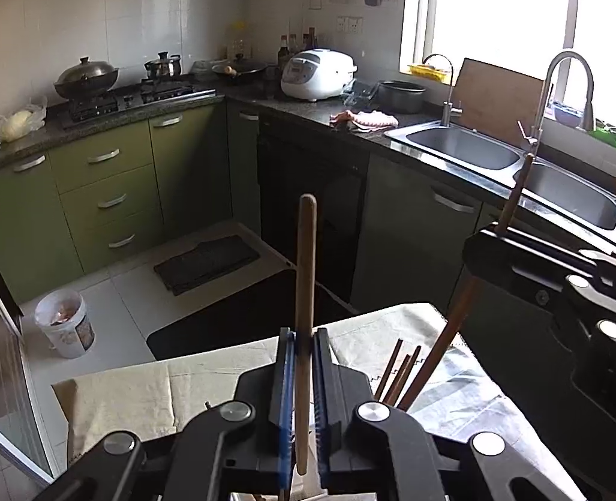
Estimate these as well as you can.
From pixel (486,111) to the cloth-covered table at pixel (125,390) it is 142 cm.
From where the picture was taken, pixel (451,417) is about 44 cm away.
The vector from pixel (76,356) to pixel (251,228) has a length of 109 cm.
